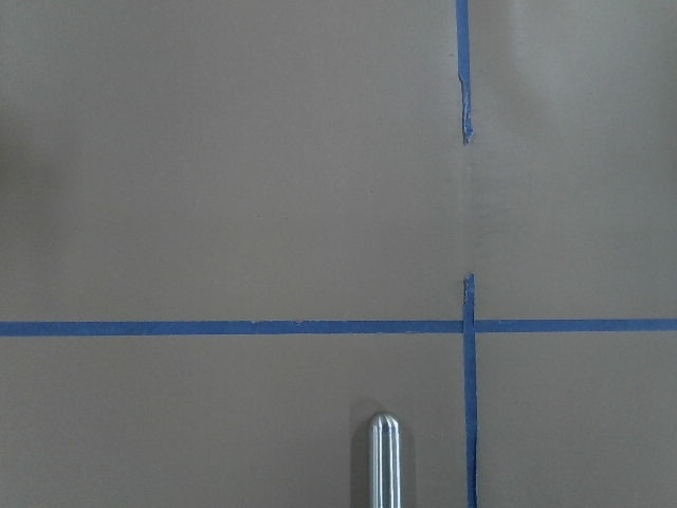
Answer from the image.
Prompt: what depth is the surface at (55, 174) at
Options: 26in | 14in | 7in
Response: 14in

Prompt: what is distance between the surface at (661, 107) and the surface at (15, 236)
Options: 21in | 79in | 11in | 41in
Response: 21in

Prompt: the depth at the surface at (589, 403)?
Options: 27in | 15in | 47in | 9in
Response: 15in

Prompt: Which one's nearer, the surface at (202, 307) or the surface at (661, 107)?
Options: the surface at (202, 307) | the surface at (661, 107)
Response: the surface at (202, 307)

